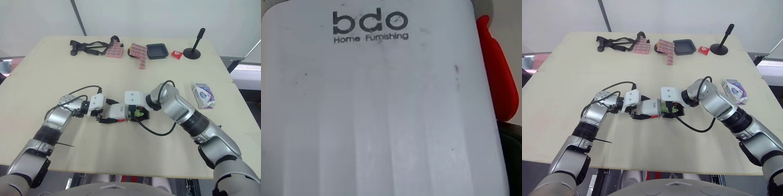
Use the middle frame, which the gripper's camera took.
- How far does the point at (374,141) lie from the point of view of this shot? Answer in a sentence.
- The depth of the point at (374,141) is 6.8 centimetres.
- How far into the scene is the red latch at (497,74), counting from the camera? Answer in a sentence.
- The red latch at (497,74) lies at roughly 9.5 centimetres from the camera.
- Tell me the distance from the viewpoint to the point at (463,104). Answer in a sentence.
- As far as I can tell, the point at (463,104) is 7.5 centimetres from the camera.
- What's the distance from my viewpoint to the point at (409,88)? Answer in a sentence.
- Relative to the camera, the point at (409,88) sits at a depth of 7.4 centimetres.
